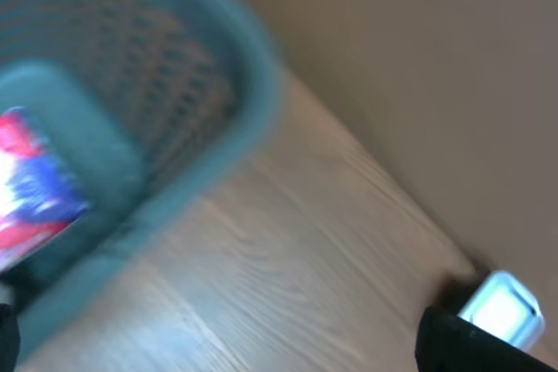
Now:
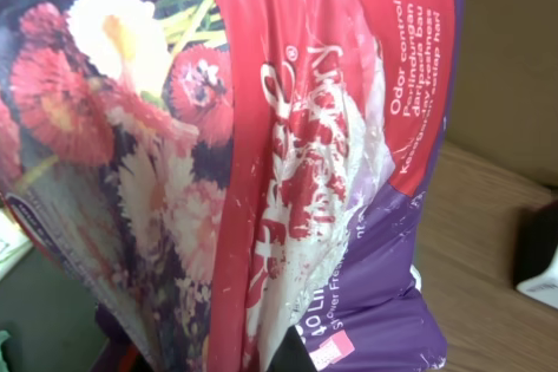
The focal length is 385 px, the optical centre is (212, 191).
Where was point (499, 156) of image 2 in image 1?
[447, 226]
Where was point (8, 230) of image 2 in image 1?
hidden
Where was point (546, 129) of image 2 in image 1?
[489, 217]
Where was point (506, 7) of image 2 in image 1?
[496, 113]
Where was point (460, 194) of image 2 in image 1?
[407, 246]
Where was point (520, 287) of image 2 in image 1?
hidden
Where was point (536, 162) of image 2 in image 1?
[472, 240]
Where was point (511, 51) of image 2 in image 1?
[487, 148]
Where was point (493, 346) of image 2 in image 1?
out of view
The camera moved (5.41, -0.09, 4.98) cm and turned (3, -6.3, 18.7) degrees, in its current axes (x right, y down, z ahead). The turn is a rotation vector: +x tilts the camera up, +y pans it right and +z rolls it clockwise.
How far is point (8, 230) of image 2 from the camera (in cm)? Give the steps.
Same point in image 1: hidden, so can't triangulate
Depth by eye ~ 40.7 cm
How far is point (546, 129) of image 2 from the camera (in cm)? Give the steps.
Same point in image 1: (489, 217)
Lens distortion: small
Corrected for the turn = (489, 217) rotated by (-3, 6.3, -18.7) degrees = (554, 134)
Parallax in x = 554 - 546 = 8 px, too small to triangulate
Depth by eye ~ 46.2 cm
